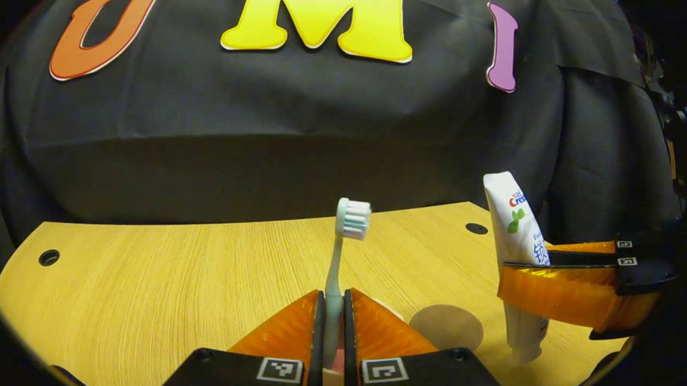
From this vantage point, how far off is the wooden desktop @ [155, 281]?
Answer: 9.4in
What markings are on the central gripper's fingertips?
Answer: They have square black-and-white tag markings.
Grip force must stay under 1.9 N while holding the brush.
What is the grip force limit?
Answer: The grip force limit is 1.9 N.
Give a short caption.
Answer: Two orange-fingered grippers hold a toothbrush and a toothpaste tube over a wooden table.
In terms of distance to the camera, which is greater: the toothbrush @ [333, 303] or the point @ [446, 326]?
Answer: The point @ [446, 326]
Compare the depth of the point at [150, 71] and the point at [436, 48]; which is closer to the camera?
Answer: The point at [150, 71]
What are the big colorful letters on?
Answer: on the black cloth
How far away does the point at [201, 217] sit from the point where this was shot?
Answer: 16.3in
